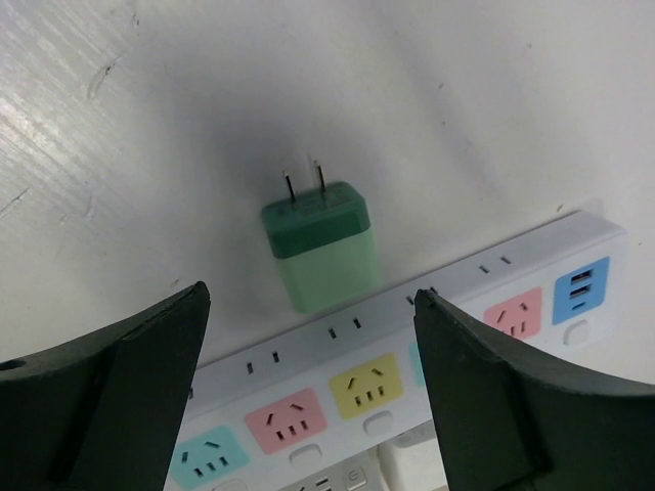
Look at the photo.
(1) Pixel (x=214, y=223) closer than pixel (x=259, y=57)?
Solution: No.
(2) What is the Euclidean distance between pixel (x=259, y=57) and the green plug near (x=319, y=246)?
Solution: 7.3 cm.
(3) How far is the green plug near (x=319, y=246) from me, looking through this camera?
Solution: 15.7 cm.
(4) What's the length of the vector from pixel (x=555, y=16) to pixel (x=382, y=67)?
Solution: 8.2 cm.
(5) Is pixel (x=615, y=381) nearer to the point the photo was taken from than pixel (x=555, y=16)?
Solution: Yes.
